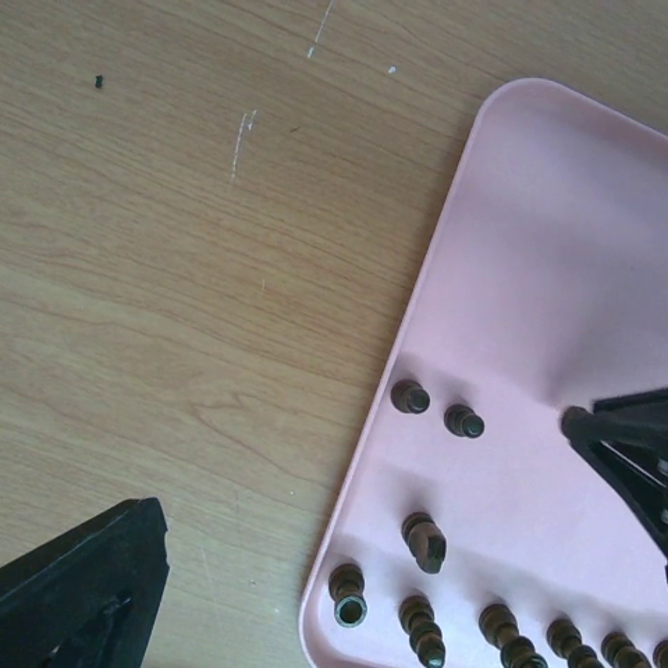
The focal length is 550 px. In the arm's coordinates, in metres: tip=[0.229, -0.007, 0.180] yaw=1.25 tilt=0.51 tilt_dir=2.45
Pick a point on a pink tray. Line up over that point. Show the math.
Pink tray: at (553, 299)
Spot straight below the gripper: (347, 423)
Offset right in the picture ≈ 0.105 m
Offset up in the picture ≈ 0.061 m
Picture right, in the arm's axes = (cos(yaw), sin(yaw)) = (cos(1.25), sin(1.25)) = (0.315, 0.949)
Picture up, in the arm's axes = (-sin(yaw), cos(yaw)) = (-0.949, 0.315)
Move = offset right · picture right + offset up · picture up = 0.105 · (0.315, 0.949) + 0.061 · (-0.949, 0.315) = (-0.025, 0.119) m
New position = tip + move = (0.229, -0.007) + (-0.025, 0.119) = (0.204, 0.112) m
Distance to move = √((-0.025)² + 0.119²) = 0.122 m
Lined up before moving (within 0.02 m)? 0.122 ≥ 0.02, so no
